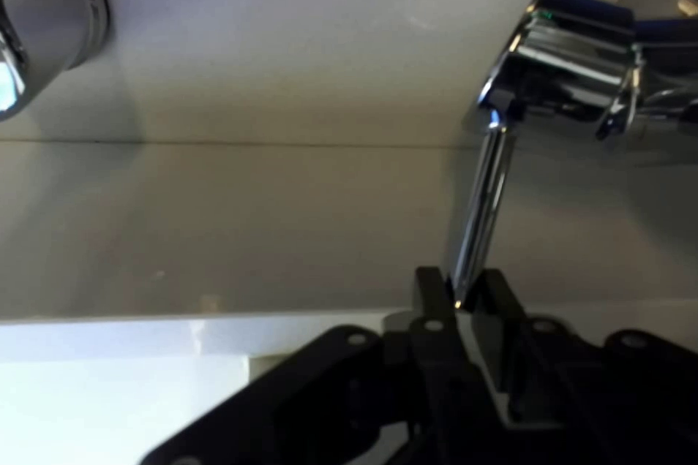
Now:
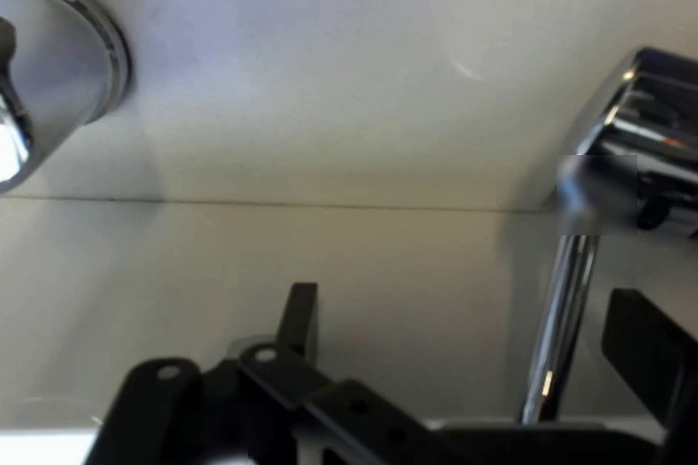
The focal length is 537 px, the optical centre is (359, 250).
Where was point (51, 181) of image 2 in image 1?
[42, 125]
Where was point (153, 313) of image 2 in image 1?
[138, 232]
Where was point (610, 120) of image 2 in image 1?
[514, 47]
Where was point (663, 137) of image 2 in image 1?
[558, 60]
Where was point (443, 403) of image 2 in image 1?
[387, 297]
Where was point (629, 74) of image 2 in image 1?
[529, 10]
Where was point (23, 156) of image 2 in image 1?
[20, 89]
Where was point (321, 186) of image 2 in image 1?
[286, 126]
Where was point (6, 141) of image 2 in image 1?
[5, 75]
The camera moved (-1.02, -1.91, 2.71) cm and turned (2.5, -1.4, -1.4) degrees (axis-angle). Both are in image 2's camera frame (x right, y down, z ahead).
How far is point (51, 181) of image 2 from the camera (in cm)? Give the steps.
In image 1: (42, 125)
Lens distortion: small
Without the rotation = (42, 125) rotated by (-2.5, 1.4, 1.4) degrees = (65, 144)
Shift in y = 144 - 181 = -37 px
Pixels from centre = 144 - 250 = -106 px
Depth = (focal length * move down - pixels from centre * move ahead) / shift = (537 * (-1.91) - (-106) * 2.71) / (-37) = (-1025.67 - (-287.26)) / (-37) = -738.41 / (-37) = 20.0 cm
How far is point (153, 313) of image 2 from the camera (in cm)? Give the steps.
In image 1: (138, 232)
Lens distortion: small
Without the rotation = (138, 232) rotated by (-2.5, 1.4, 1.4) degrees = (154, 250)
Shift in y = 250 - 313 = -63 px
Pixels from centre = 250 - 250 = 0 px
Depth = (focal length * move down - pixels from centre * move ahead) / shift = (537 * (-1.91) - 0 * 2.71) / (-63) = (-1025.67 - 0) / (-63) = -1025.67 / (-63) = 16.3 cm
